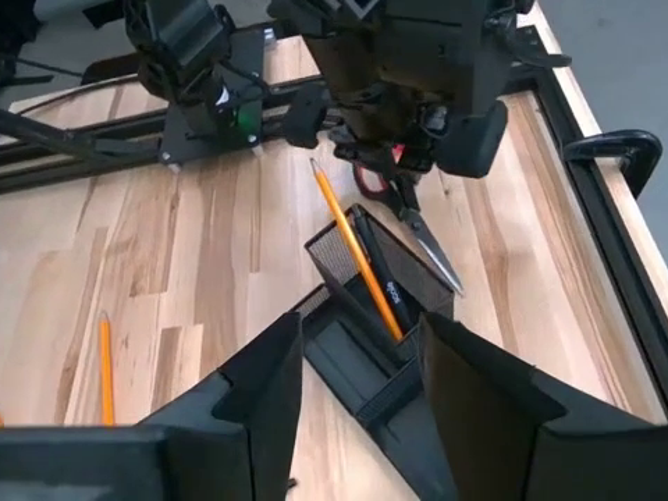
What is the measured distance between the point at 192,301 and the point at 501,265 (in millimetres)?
293

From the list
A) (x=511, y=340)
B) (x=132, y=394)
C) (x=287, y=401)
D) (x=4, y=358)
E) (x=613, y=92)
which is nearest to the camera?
(x=287, y=401)

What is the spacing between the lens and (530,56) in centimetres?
48.0

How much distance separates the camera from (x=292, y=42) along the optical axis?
61.5cm

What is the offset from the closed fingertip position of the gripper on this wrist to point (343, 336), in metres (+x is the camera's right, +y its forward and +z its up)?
(0.000, 0.286, -0.055)

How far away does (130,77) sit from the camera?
0.656 m

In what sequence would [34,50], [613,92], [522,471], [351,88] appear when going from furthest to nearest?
[34,50] → [613,92] → [351,88] → [522,471]

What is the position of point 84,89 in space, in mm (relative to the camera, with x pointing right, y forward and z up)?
(-373, 663, 240)

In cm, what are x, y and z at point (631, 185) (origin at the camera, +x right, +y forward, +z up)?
(27.8, 42.7, 6.1)

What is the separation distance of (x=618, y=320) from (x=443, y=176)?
0.201m

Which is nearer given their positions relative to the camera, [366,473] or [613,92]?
[366,473]

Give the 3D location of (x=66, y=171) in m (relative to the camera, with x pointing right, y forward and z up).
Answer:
(-0.339, 0.562, 0.099)

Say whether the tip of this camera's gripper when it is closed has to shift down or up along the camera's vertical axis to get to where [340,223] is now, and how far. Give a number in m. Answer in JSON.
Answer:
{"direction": "up", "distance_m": 0.039}

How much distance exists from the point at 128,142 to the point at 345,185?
280 millimetres

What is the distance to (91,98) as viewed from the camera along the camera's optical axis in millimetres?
650

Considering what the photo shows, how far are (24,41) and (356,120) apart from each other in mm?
2722

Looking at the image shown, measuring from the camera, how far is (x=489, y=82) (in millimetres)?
287

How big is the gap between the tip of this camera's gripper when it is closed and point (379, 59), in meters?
0.236

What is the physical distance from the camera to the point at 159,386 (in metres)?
0.408

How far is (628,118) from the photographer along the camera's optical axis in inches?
56.05

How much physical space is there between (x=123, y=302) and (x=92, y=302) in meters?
0.037

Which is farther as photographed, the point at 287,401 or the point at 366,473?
the point at 366,473

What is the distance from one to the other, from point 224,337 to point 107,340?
4.90 inches

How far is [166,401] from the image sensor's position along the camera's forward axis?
0.399 m

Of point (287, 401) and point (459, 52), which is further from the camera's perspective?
point (459, 52)

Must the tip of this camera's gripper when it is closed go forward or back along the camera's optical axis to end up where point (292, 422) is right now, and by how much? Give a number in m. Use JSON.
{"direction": "back", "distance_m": 0.020}

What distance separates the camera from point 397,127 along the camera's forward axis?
0.354 m
